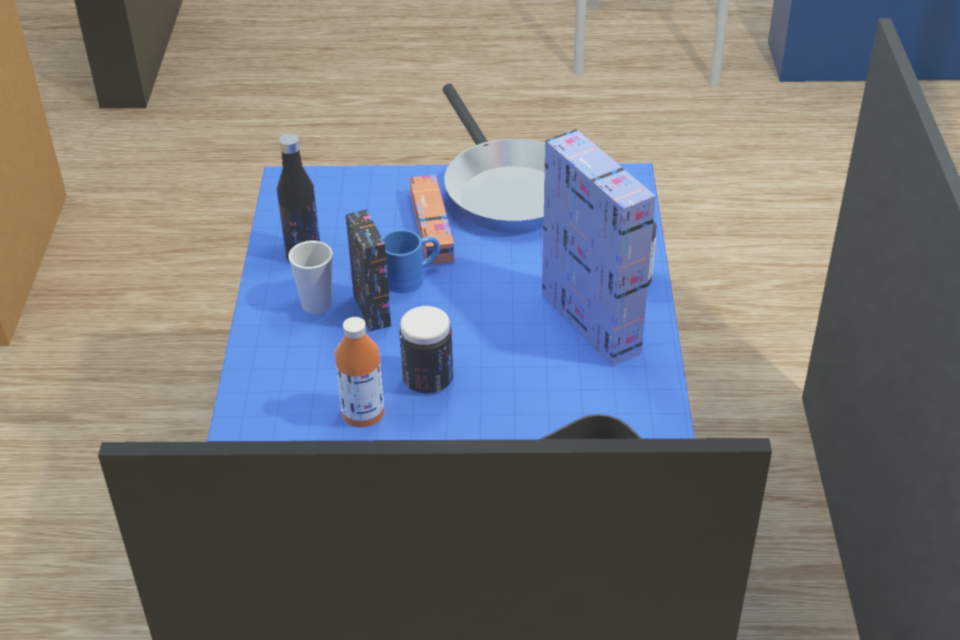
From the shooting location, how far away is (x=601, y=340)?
207.3cm

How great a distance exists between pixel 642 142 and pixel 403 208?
1.37m

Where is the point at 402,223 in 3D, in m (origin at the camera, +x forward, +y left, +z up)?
(2.345, 0.133, 0.166)

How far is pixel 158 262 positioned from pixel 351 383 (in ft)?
4.80

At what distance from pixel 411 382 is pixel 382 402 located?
0.201 feet

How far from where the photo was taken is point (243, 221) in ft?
11.04

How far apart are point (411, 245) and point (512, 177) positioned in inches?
12.02

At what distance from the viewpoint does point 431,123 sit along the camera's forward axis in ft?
12.05

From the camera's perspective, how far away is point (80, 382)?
2.95 meters

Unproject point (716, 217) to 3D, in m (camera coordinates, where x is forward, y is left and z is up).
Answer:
(3.349, -0.580, 0.251)

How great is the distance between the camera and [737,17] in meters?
4.07

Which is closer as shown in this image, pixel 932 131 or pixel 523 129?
pixel 932 131

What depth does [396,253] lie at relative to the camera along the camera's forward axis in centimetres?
223.1

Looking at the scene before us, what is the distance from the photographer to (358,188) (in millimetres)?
2423

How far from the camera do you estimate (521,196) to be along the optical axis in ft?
7.85

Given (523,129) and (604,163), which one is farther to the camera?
(523,129)

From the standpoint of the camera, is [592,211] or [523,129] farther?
[523,129]
